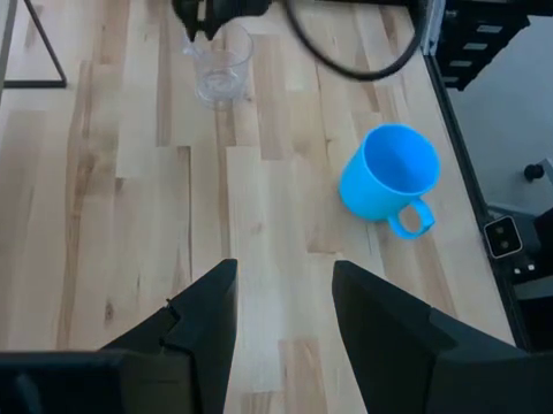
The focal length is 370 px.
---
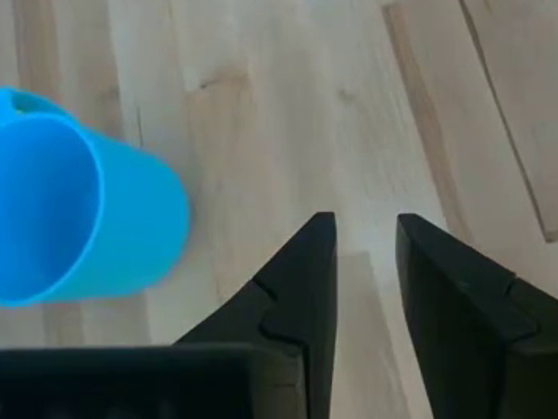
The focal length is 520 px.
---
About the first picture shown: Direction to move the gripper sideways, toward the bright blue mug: right.
